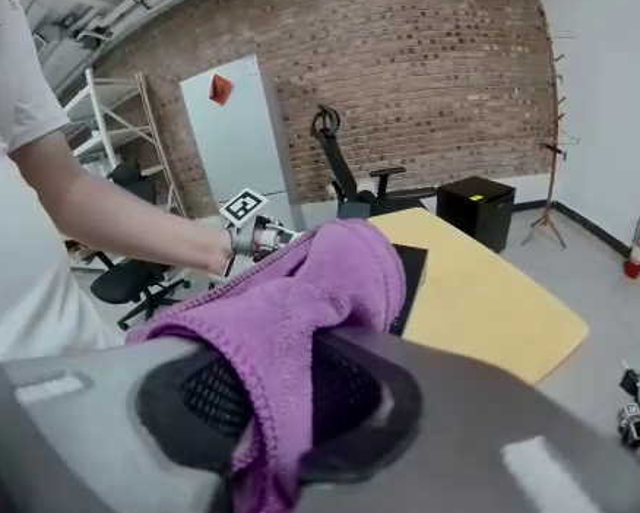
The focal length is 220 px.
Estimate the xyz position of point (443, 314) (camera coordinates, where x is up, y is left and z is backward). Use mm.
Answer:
(-102, -208, -363)

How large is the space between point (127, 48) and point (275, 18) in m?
1.50

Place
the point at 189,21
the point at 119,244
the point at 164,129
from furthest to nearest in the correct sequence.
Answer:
the point at 164,129
the point at 189,21
the point at 119,244

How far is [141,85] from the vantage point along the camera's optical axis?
1187mm

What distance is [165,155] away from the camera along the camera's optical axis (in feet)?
5.37

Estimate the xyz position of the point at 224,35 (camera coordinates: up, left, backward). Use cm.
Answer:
(168.5, 68.3, -108.4)

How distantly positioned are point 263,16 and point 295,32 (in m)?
0.29

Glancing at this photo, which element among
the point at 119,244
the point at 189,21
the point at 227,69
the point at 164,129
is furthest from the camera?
the point at 164,129

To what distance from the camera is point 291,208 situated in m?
1.36

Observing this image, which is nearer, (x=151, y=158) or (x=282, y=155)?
(x=282, y=155)

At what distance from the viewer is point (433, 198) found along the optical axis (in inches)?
69.29

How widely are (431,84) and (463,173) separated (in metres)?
0.76

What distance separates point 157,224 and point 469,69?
2125 mm

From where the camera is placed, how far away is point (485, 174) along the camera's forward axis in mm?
1629

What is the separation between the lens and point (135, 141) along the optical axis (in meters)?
1.51

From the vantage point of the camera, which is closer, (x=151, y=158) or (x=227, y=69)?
(x=227, y=69)

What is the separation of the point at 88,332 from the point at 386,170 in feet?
8.41

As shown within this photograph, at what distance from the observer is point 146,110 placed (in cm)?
131.4

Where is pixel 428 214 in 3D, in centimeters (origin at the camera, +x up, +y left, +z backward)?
(12.6, -35.3, -68.6)

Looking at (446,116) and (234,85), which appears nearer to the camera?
(234,85)

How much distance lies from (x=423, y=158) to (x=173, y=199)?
89.91 inches

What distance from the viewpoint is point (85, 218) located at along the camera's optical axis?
0.18 meters

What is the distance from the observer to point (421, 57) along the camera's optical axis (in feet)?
3.88
